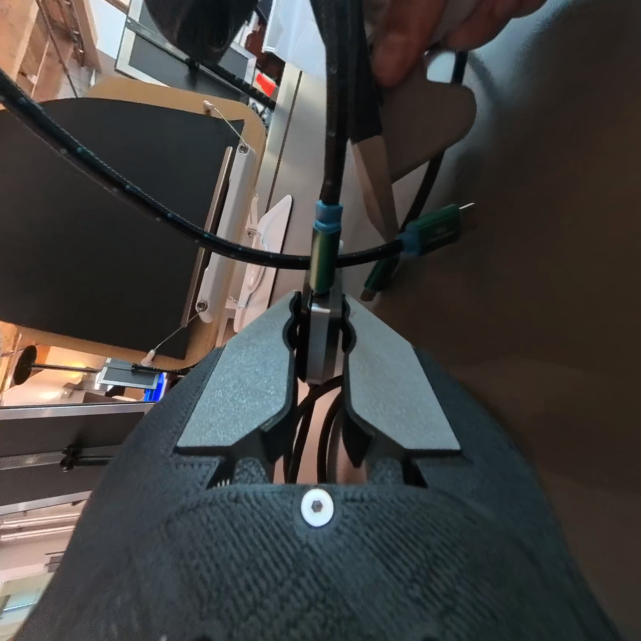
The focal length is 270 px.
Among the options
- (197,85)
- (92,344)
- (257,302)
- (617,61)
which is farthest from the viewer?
(197,85)

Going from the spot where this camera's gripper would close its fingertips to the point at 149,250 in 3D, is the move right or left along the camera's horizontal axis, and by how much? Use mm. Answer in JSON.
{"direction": "left", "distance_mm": 194}

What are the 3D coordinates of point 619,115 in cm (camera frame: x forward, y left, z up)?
(10.4, -11.6, 7.9)

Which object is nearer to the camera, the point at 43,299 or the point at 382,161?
the point at 382,161

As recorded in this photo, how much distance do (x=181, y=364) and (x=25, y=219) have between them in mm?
274

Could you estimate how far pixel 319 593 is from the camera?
1.59 inches

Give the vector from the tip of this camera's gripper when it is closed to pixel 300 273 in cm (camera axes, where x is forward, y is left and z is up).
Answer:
(16.9, 2.3, 4.0)

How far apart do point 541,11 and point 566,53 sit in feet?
0.129

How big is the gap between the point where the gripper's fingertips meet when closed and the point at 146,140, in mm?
334

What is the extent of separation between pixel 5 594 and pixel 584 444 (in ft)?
25.696

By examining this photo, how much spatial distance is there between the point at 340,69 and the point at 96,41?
7.797 meters

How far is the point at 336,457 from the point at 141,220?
0.327m

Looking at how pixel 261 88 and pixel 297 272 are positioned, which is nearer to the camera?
pixel 297 272

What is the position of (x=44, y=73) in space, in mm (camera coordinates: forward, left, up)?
(4444, 4554, 4074)

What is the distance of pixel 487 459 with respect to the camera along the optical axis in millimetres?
62

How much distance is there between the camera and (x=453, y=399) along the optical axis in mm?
76

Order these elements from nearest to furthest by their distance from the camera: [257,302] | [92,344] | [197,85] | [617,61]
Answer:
1. [617,61]
2. [92,344]
3. [257,302]
4. [197,85]

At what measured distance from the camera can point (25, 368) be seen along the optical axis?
2.750 m

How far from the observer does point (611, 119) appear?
0.106 meters

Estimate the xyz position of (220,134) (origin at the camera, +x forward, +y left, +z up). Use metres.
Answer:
(0.320, 0.119, 0.222)

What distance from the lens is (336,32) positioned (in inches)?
2.68

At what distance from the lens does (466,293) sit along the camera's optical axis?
14.0 centimetres

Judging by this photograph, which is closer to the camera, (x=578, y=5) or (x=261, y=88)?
(x=578, y=5)

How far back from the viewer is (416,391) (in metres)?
0.078

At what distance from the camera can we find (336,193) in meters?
0.093

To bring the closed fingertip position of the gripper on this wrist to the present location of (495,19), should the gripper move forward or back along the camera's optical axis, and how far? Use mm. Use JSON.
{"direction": "back", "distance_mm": 28}

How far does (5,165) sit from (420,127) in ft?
1.764
